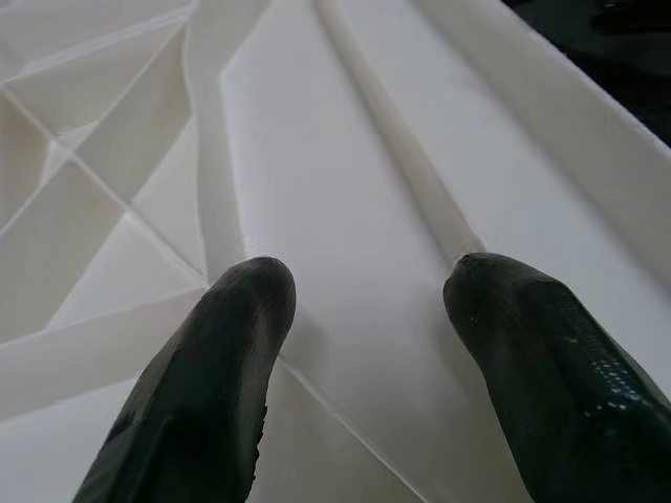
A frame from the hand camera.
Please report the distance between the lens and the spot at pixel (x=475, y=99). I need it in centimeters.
The camera is 15.3 centimeters from the spot at pixel (x=475, y=99).

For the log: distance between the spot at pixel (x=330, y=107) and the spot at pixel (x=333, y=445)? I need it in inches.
Roughly 5.0 inches.

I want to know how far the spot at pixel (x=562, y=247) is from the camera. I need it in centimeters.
Approximately 11.9 centimeters.

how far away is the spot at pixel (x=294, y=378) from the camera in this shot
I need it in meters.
About 0.112 meters.

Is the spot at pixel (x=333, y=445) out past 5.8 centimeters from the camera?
Yep.

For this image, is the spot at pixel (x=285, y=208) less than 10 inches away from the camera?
Yep.

